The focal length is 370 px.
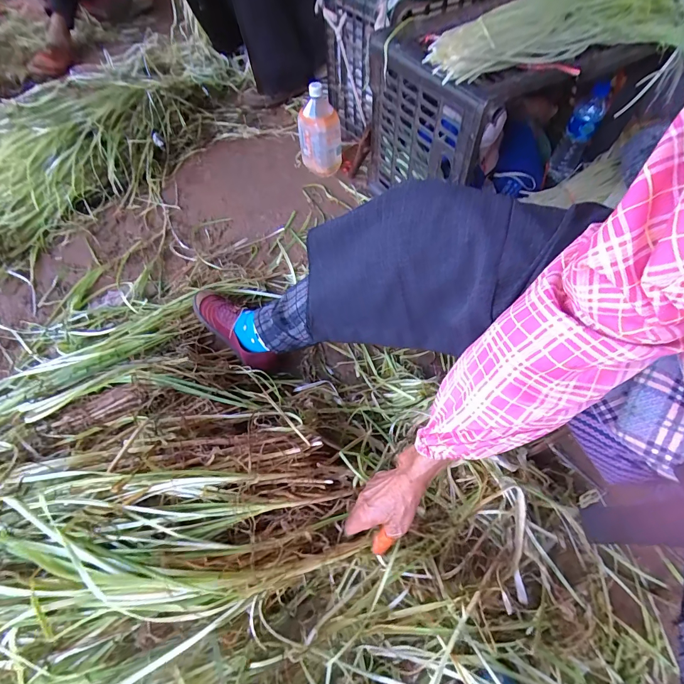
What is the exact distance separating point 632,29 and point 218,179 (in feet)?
2.796

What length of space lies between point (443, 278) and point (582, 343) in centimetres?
18.2

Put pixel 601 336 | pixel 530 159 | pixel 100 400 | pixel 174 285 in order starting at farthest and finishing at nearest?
pixel 530 159 → pixel 174 285 → pixel 100 400 → pixel 601 336

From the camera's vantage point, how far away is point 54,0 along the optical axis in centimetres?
99.3

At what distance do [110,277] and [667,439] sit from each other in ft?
2.915

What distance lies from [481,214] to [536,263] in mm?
77

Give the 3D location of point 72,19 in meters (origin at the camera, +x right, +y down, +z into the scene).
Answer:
(-0.735, -0.880, 1.022)

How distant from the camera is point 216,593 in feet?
1.275

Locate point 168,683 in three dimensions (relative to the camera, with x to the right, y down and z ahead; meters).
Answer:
(-0.173, 0.340, 0.373)

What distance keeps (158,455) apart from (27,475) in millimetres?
137

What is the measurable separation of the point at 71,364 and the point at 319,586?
0.511 metres

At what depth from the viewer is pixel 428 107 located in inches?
25.15

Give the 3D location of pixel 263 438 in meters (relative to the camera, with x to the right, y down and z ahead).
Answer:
(-0.102, 0.126, 0.487)

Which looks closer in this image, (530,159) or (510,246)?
(510,246)

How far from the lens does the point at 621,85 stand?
30.35 inches

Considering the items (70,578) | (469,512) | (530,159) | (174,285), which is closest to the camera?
(70,578)

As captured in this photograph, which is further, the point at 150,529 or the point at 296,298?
the point at 296,298

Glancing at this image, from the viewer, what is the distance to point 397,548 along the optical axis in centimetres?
45.3

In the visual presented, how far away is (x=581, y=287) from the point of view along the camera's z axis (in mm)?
242

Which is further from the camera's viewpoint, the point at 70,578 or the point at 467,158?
the point at 467,158

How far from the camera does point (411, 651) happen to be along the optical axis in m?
0.438

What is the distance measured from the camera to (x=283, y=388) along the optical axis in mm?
650

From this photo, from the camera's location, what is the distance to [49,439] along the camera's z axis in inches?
19.98
